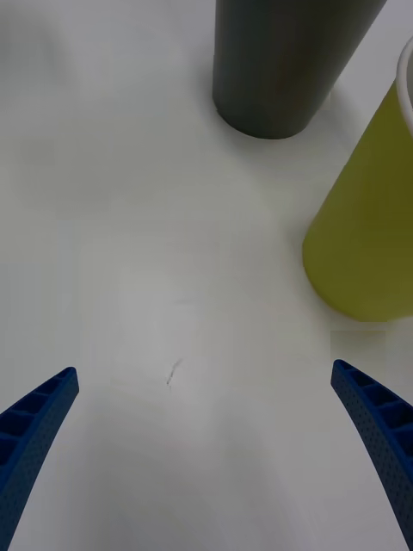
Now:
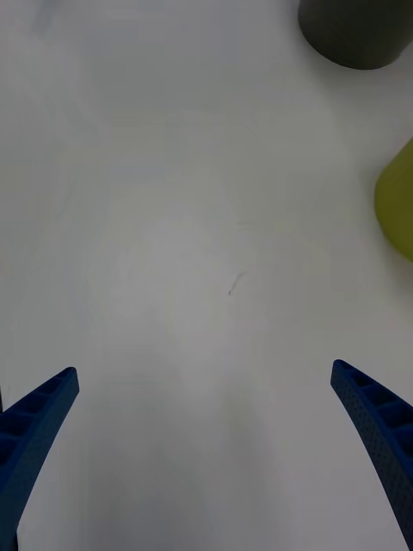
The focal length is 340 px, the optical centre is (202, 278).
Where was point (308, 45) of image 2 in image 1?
[223, 121]
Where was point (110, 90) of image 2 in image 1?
[34, 185]
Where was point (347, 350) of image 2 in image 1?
[293, 416]
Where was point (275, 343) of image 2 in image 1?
[219, 420]
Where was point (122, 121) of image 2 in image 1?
[48, 214]
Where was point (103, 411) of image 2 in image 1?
[42, 529]
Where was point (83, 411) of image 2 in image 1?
[18, 534]
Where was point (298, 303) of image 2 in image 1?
[239, 375]
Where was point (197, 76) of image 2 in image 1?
[120, 161]
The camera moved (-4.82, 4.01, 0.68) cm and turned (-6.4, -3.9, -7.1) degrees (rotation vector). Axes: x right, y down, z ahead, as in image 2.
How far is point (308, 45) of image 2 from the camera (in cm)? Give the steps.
Same point in image 1: (223, 121)
Lens distortion: too large to triangulate
Depth ≈ 43.7 cm
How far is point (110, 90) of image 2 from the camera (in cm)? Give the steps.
Same point in image 1: (34, 185)
Lens distortion: small
With the camera's turn undone = (34, 185) rotated by (6.4, 3.9, 7.1) degrees = (71, 127)
Parallax in x = 71 - 110 = -39 px
Pixels from centre = 71 - 202 = -131 px
Depth = (focal length · move right - pixels from centre · move ahead) / parallax = (340 · (-4.82) - (-131) · 0.68) / (-39) = (-1638.8 - (-89.08)) / (-39) = -1549.72 / (-39) = 39.7 cm
